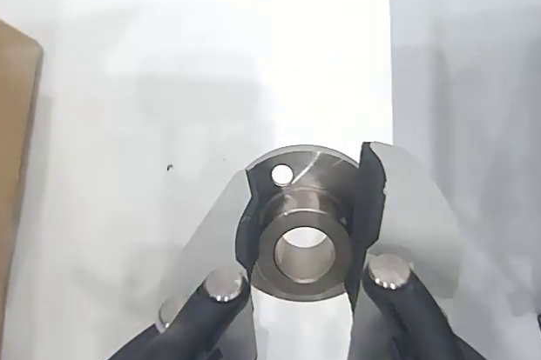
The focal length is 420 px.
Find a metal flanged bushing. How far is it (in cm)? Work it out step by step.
Location: (306, 185)
Edge pixels: (302, 146), (302, 300)
Span in pixels = 300 − 146 = 154 px
Actual span ≈ 4.6 cm
Distance from the camera = focal length × actual span / span in pixels = 420 × 4.6 / 154 = 12.5 cm
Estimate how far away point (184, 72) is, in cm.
25.0
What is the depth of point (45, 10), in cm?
26.9
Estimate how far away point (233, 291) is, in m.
0.085
